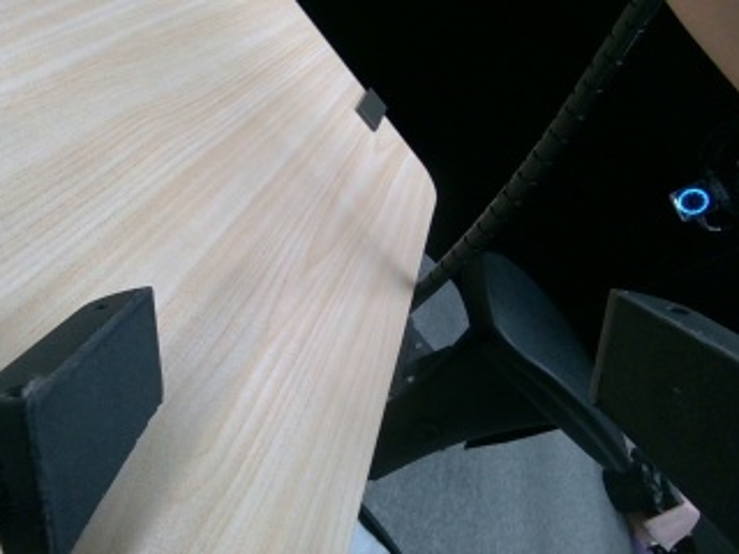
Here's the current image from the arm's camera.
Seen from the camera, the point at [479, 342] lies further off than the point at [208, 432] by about 7.1 inches.
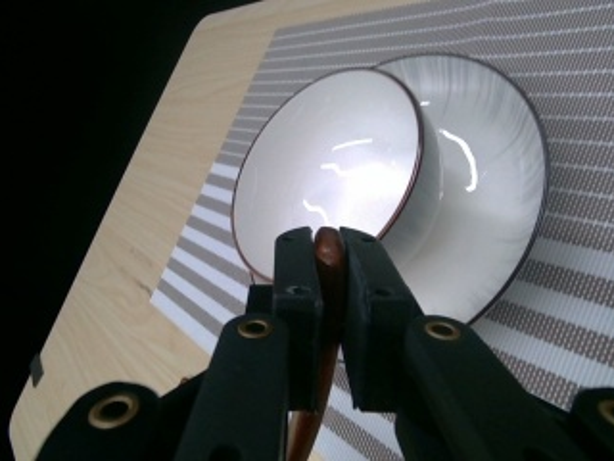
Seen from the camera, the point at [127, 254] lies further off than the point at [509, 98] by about 10.0 inches.
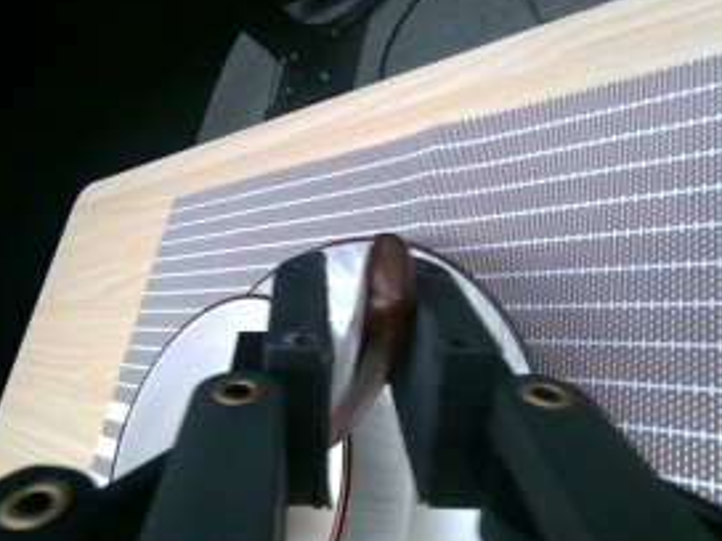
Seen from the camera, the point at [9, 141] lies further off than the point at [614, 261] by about 32.6 inches.
